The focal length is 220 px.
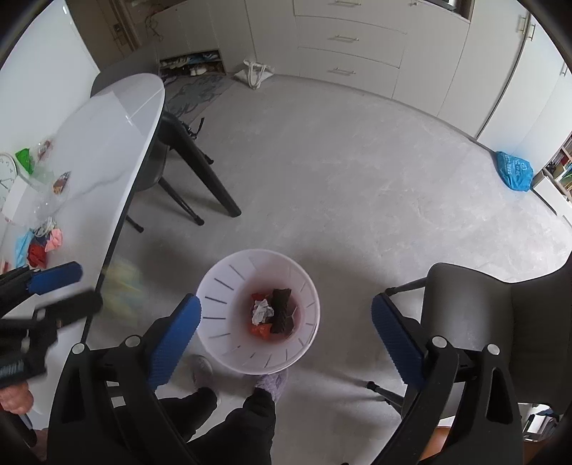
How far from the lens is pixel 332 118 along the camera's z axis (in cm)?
131.5

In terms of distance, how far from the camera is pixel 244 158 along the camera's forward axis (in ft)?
4.03

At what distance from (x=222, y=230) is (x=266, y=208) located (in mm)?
243

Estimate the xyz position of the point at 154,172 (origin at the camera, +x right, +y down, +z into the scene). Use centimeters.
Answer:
(-49.6, -23.9, 70.9)

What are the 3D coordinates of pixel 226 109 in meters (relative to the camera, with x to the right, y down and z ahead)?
(-0.460, -0.969, 1.467)

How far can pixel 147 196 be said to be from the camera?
1201 millimetres

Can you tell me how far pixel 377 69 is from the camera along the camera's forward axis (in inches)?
46.00

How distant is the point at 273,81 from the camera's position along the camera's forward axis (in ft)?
5.18

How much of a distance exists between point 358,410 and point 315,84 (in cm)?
216.4

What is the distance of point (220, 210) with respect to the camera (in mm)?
1104

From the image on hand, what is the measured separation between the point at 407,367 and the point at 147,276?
1.22 m

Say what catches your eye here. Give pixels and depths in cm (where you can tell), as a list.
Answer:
- grey paper ball (261,309): 57.5 cm
- grey chair (501,304)

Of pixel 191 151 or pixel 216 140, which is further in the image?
pixel 216 140

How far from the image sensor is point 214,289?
1.533ft

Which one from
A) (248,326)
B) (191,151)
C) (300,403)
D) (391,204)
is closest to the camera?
(248,326)

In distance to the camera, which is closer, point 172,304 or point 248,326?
point 248,326

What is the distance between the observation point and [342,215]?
1036mm

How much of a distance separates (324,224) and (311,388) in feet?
2.42
